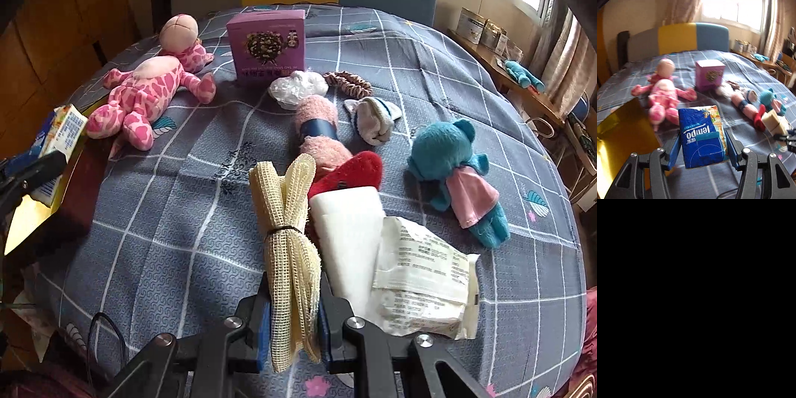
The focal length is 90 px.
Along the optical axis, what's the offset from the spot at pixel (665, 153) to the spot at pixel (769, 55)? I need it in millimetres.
1023mm

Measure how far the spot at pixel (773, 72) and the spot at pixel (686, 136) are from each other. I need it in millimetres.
1311mm

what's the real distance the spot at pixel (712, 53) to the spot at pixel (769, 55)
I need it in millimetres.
1207mm

